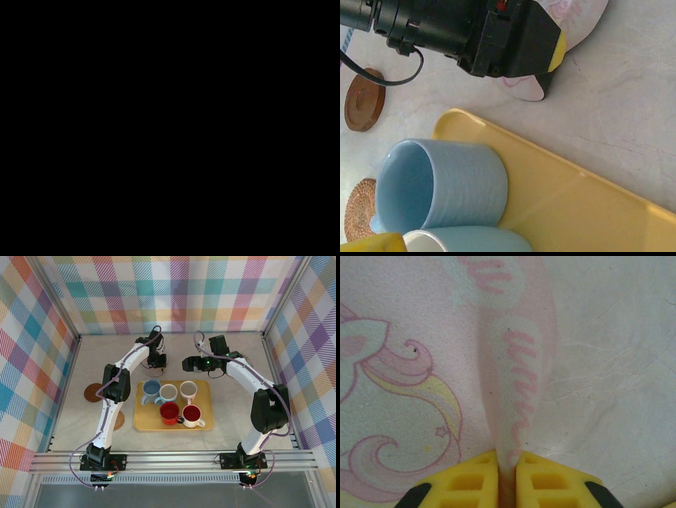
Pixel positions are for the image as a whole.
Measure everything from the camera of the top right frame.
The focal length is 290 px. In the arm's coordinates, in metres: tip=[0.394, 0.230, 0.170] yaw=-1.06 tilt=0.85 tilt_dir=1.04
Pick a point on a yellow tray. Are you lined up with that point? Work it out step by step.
Yellow tray: pixel (608, 210)
Spot straight below the gripper: (648, 224)
Error right in the image ~ -0.032 m
Error up in the image ~ 0.010 m
Image right, in the arm's axes = (cos(yaw), sin(yaw)) = (cos(-1.06), sin(-1.06)) = (0.489, -0.872)
Image up, in the arm's axes = (-sin(yaw), cos(yaw)) = (0.872, 0.489)
Move = error right * image right + error up * image up = -0.032 * (0.489, -0.872) + 0.010 * (0.872, 0.489) = (-0.007, 0.033) m
Target = tip + move = (0.394, 0.230) + (-0.007, 0.033) = (0.387, 0.263) m
Distance to move = sqrt((-0.007)**2 + 0.033**2) = 0.034 m
Lined up (within 0.02 m)? 0.034 >= 0.02, so no
